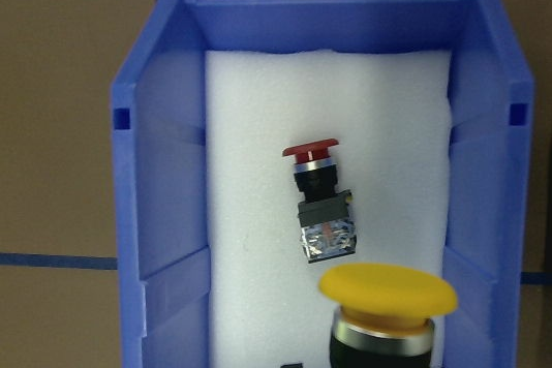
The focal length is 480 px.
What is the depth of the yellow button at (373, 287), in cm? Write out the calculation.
Physical span ≈ 4.0 cm
Endpoints: (319, 282), (456, 297)
Apparent span = √((456 − 319)² + (297 − 282)²) = 138 px
Depth = focal length × physical span ÷ apparent span = 480 × 4.0 ÷ 138 = 13.9 cm
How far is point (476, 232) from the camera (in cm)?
27.6
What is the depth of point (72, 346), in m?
0.388
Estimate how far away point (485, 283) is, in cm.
25.1
